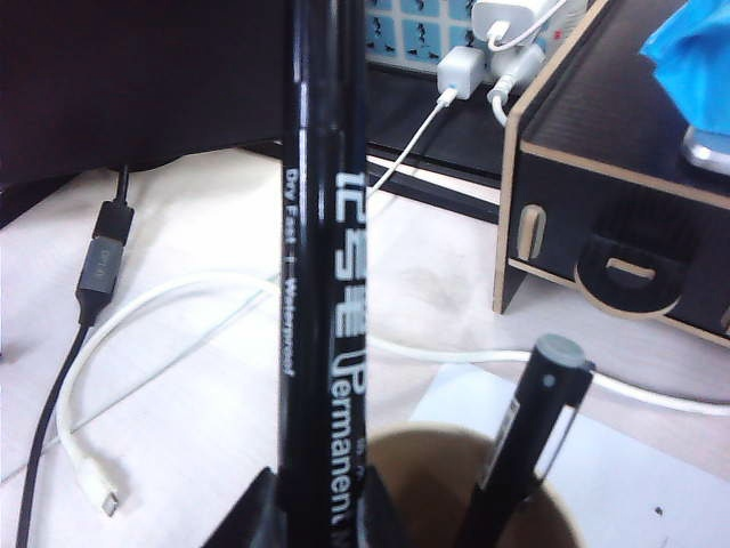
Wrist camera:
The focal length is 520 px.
Measured point to point, pixel [156, 300] and the marker at [319, 285] are 25.7 centimetres apart.
A straight line from the cup at [423, 486] to pixel [517, 252] would be 11.8 centimetres long.
In the comparison between the marker at [319, 285] and pixel [205, 184], the closer to the camera is the marker at [319, 285].
Measured from the camera, the farther of pixel [501, 396] and the cup at [423, 486] is pixel [501, 396].
Looking through the camera, pixel [156, 300] is about 31.7 centimetres away.
